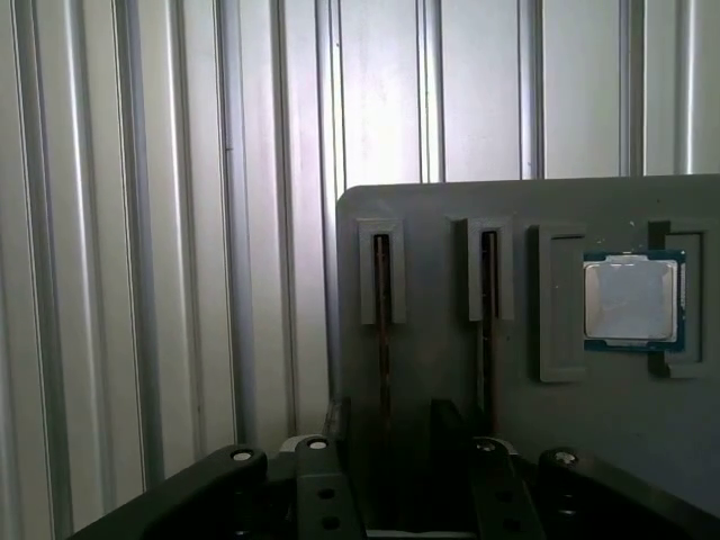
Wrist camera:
(1) depth from camera for the ram at (383, 339)
Solution: 164 mm
(2) depth from camera for the grey holder at (428, 215)
Solution: 166 mm
(3) depth from camera for the CPU at (632, 297)
Solution: 160 mm
(4) depth from camera for point (36, 387)
Solution: 182 mm
(5) depth from camera for point (457, 199)
Solution: 166 mm
(6) depth from camera for point (473, 294)
Solution: 151 mm
(7) Estimate how far from the lens point (47, 294) is.
Solution: 180 mm
(8) depth from camera for point (416, 42)
Solution: 172 mm
